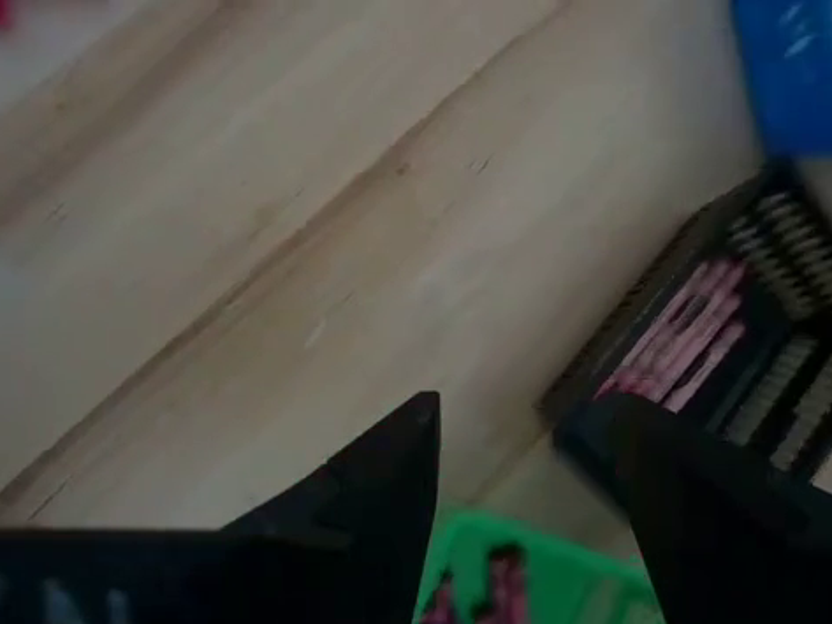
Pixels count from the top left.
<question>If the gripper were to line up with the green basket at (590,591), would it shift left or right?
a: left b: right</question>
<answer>b</answer>
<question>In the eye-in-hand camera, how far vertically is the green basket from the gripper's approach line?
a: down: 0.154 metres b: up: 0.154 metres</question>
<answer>a</answer>
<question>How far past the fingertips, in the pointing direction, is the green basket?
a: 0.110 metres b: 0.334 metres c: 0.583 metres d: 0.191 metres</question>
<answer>a</answer>
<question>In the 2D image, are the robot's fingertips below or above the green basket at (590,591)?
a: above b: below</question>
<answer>a</answer>
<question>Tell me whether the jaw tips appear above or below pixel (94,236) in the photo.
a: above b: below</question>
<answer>b</answer>
